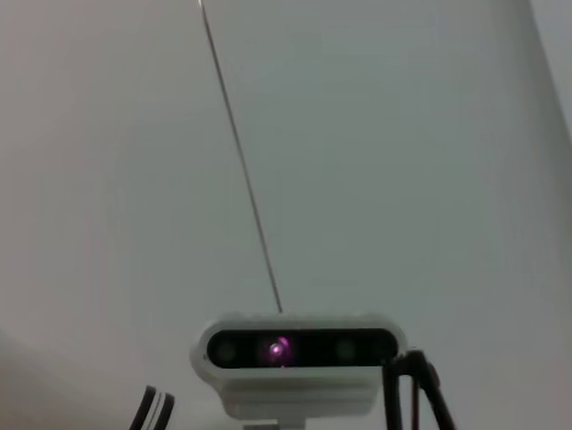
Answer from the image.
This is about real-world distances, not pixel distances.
Question: Can you estimate how far point (413, 7) is from point (457, 224)? No need to be exact. Say it as you would aloud.
Answer: Twenty-three centimetres

Question: Camera distance of point (328, 18)? No need to be exact. Say it as you would aloud.
Answer: Seventy-eight centimetres

Question: Tell me how far into the scene point (457, 224) sits, measured from the camera. No need to be exact. Say it as you would aloud.
Answer: Seventy-eight centimetres

Question: i need the depth for point (71, 124)
No need to be exact. Say it as you would aloud.
Answer: Seventy-three centimetres

Question: Distance between point (91, 38) and point (328, 18) please
No need to be exact. Say it as you would aloud.
Answer: Twenty-four centimetres

Question: Depth estimate for point (130, 91), please. No need to be exact. Say it as you would aloud.
Answer: Seventy-four centimetres

